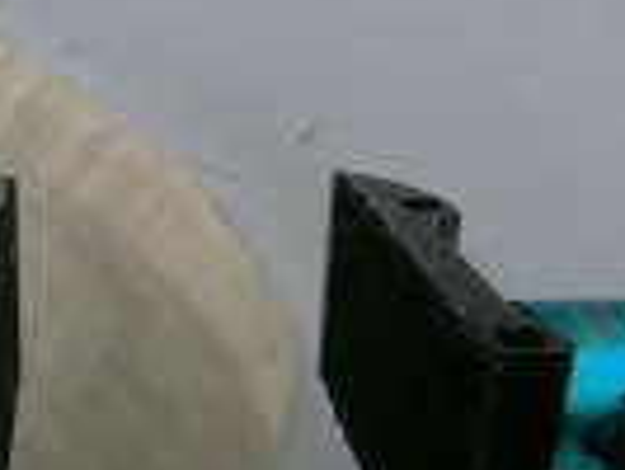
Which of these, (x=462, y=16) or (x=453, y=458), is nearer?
(x=453, y=458)

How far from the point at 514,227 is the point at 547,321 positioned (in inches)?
2.20

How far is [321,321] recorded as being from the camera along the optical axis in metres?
0.126

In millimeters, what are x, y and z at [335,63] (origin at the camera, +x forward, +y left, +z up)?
(151, -3, 25)

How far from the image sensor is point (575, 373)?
82mm

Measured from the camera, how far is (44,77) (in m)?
0.149

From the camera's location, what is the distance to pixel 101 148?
14.4cm

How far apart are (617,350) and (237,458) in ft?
0.180

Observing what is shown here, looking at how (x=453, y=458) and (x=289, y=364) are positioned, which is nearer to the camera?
(x=453, y=458)

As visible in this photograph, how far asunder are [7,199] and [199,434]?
0.044 m

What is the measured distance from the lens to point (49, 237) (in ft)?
0.450

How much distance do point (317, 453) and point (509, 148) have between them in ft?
0.162

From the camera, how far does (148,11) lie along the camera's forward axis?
15.5 cm

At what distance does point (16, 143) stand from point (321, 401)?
57 mm

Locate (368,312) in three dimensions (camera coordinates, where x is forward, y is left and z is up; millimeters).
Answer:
(95, -4, -7)

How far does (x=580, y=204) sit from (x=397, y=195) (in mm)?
50

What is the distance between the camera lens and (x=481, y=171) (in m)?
0.144

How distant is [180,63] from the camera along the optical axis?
151mm

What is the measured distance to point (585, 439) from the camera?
8.2cm

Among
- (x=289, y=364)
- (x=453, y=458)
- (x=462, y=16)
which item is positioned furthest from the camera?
(x=462, y=16)

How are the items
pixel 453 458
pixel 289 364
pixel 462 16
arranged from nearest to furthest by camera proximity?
pixel 453 458 → pixel 289 364 → pixel 462 16

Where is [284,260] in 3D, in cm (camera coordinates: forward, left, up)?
(13.7, 0.4, -0.3)
